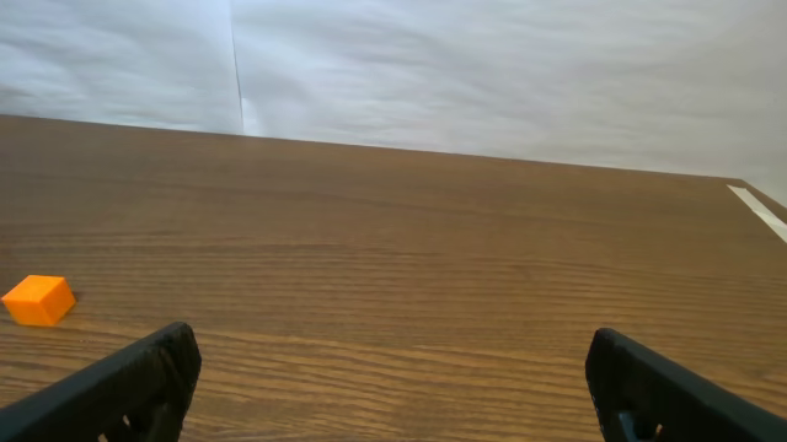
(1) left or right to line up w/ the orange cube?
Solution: Left
